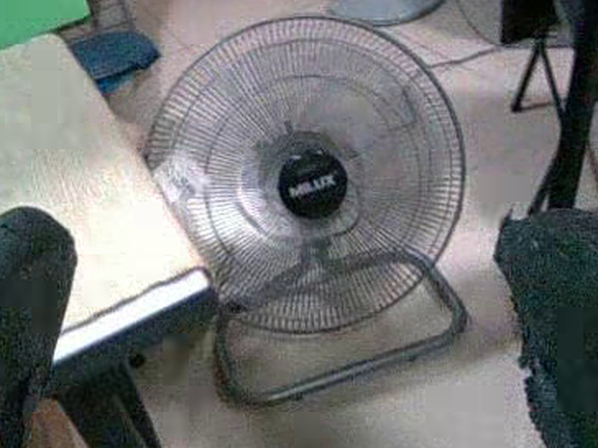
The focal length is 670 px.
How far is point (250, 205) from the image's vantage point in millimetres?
848

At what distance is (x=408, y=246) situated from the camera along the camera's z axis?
0.908 metres

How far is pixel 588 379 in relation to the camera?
0.081 meters

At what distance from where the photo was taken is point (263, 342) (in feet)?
3.393

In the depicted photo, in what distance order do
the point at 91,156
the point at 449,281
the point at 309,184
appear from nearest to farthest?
the point at 91,156, the point at 309,184, the point at 449,281

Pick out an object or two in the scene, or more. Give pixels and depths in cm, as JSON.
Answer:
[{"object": "floor fan", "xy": [311, 178], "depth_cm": 81.9}]

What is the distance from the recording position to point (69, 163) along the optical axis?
1.150ft

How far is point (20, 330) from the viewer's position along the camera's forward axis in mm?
79

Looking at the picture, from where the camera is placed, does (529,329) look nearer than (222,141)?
Yes

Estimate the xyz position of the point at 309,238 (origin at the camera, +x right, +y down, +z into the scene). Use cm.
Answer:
(1.2, 1.8, 86.4)

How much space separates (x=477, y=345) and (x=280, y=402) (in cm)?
28.6

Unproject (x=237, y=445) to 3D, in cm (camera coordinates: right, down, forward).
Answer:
(-8.4, 29.5, 91.1)

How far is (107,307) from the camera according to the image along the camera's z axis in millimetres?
262

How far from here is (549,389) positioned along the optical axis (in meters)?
0.090

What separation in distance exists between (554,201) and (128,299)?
2.006 ft

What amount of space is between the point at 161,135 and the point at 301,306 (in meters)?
0.306

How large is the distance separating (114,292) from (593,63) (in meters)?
0.644

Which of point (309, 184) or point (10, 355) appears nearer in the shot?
point (10, 355)
